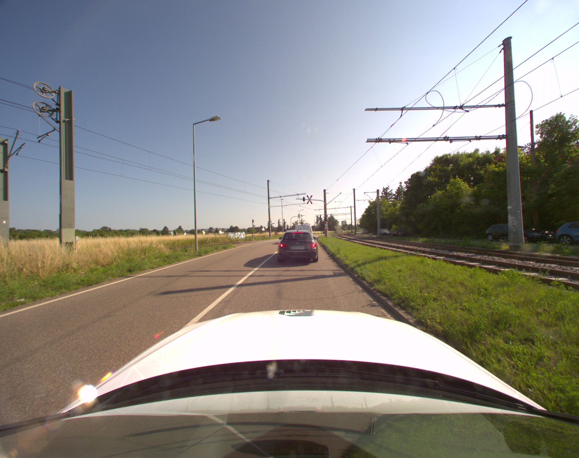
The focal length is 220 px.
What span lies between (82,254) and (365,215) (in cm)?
6407

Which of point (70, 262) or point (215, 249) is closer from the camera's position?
point (70, 262)

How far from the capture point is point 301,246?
30.0ft

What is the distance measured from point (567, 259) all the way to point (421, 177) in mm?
29982

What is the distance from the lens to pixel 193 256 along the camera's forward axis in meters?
11.8

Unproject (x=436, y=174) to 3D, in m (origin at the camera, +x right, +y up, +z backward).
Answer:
(21.73, 8.06, -33.02)

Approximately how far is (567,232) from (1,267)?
2535 cm

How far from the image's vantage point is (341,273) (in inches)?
288

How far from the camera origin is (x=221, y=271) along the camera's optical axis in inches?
312

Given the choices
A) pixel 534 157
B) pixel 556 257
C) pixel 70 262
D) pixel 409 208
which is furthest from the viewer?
pixel 409 208

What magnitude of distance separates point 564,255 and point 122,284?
52.9ft

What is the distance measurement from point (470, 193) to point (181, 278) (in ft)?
92.6

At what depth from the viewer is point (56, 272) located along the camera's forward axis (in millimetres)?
6307

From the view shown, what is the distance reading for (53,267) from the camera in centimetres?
665

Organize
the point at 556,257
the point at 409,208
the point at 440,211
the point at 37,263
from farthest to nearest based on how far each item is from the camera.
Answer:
the point at 409,208 > the point at 440,211 > the point at 556,257 > the point at 37,263

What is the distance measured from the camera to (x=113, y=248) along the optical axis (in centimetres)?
927

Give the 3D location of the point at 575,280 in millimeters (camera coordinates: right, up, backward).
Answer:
(6665, -1245, -5127)

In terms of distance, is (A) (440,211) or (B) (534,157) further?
(A) (440,211)

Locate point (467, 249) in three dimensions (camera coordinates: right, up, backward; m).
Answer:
(10.44, -1.29, -13.00)

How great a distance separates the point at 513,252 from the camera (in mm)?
10244

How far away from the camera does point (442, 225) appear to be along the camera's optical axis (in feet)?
89.0

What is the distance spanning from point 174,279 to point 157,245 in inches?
248

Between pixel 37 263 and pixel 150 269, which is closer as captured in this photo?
pixel 37 263
